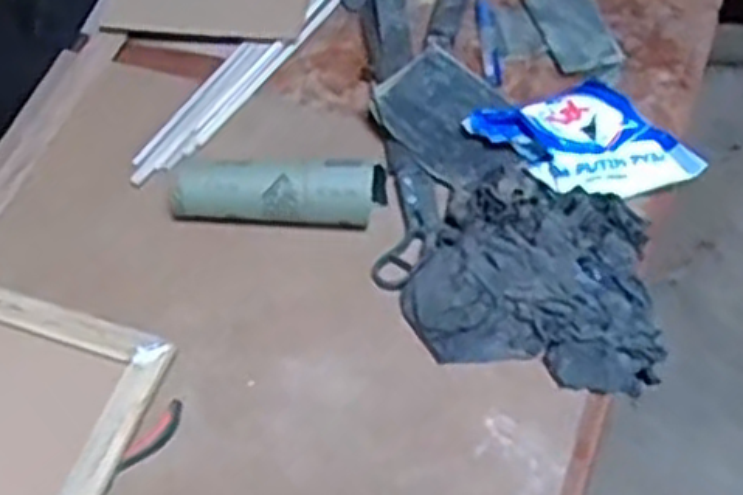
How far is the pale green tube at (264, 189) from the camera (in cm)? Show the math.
Edge pixels: (171, 184), (386, 196)
Real size ≈ 18.4 cm
Apparent size = √((386 - 171)² + (196 - 184)²) = 215 px
Focal length ≈ 990 px
Depth = focal length × real size / apparent size = 990 × 18.4 / 215 = 84.7 cm
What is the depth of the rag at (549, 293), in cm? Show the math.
Edge pixels: (400, 296), (650, 296)
Real size ≈ 20.1 cm
Apparent size = 650 - 400 = 250 px
Depth = focal length × real size / apparent size = 990 × 20.1 / 250 = 79.6 cm
